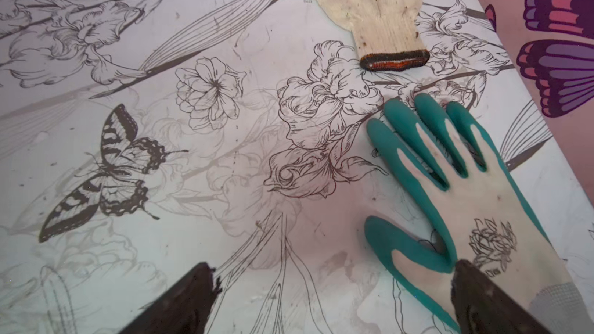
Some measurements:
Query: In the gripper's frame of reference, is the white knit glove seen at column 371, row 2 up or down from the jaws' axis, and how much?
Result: Up by 8.8 cm.
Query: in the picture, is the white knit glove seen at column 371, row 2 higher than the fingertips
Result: Yes.
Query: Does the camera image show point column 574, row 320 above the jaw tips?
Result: No.
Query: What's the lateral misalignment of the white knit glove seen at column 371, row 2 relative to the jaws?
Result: Right by 3.8 cm.
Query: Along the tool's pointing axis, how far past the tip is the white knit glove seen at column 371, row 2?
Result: 22.1 cm.
